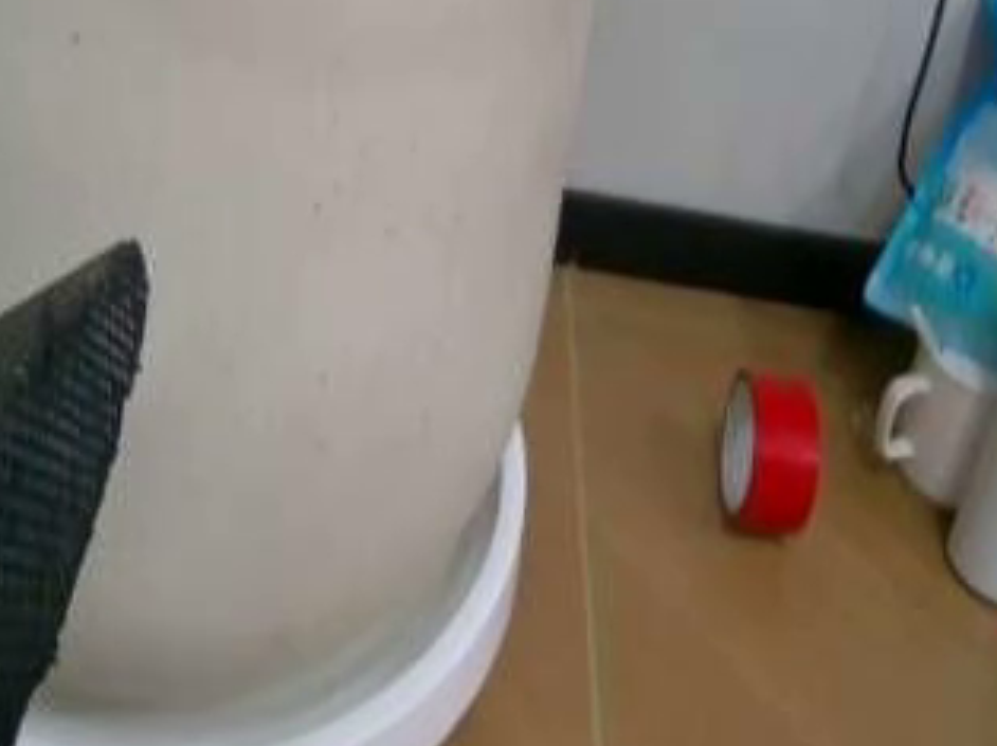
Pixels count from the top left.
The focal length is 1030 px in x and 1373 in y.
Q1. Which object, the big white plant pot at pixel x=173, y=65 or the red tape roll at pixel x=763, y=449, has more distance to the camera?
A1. the red tape roll

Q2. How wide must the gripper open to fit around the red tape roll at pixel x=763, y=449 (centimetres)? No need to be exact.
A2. 8 centimeters

